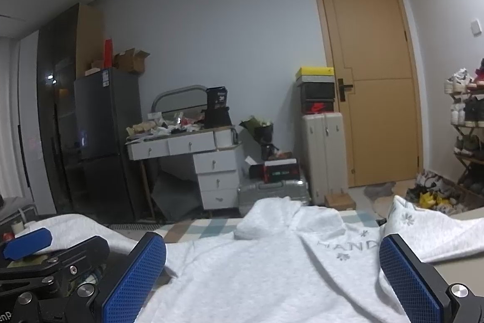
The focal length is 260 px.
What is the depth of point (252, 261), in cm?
55.2
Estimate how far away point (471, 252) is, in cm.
34.4
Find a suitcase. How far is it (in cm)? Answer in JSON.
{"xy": [251, 191], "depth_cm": 163.8}
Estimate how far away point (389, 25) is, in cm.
195.3
